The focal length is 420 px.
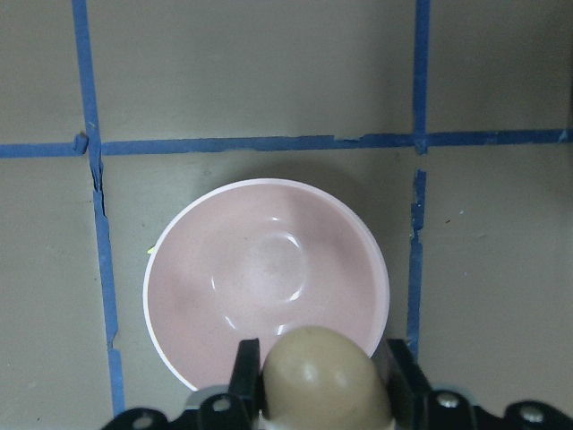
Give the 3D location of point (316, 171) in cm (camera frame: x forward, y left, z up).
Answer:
(30.7, -2.0, 3.3)

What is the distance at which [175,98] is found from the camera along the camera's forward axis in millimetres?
297

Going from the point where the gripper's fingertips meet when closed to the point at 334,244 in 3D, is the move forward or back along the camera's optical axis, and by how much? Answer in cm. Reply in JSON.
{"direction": "forward", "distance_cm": 13.2}

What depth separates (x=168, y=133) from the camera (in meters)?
0.302

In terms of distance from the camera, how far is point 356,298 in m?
0.282

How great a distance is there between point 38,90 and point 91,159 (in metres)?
0.060

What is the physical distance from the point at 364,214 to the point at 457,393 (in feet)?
0.668

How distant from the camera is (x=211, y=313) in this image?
0.305 m

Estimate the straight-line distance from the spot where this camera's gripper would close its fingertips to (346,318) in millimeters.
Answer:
130

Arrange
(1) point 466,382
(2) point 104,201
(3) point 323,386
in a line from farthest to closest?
(1) point 466,382 → (2) point 104,201 → (3) point 323,386

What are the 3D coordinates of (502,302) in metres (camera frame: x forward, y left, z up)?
(0.324, -0.167, -0.067)

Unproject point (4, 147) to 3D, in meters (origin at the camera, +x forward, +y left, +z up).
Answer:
(0.302, 0.207, 0.051)

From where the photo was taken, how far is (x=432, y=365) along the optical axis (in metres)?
0.334

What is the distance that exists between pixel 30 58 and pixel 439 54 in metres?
0.287

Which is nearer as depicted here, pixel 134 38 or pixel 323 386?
pixel 323 386

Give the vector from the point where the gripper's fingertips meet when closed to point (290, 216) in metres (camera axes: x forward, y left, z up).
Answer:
(0.136, 0.011, 0.058)

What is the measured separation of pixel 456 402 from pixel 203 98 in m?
0.253

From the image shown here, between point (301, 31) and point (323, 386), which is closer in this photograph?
point (323, 386)

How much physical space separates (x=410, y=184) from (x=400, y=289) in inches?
3.24

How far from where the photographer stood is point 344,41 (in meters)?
0.290

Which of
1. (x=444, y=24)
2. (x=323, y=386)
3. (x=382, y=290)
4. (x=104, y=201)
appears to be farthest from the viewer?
(x=104, y=201)

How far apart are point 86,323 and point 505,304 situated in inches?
12.97

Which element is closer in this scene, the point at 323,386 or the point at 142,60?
the point at 323,386

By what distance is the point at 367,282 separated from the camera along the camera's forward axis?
26.9 centimetres

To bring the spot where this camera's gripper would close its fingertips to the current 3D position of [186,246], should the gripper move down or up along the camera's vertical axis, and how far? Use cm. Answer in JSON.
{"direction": "up", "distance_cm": 3.7}

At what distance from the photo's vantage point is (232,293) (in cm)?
31.2

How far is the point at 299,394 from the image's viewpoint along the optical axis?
0.441 ft
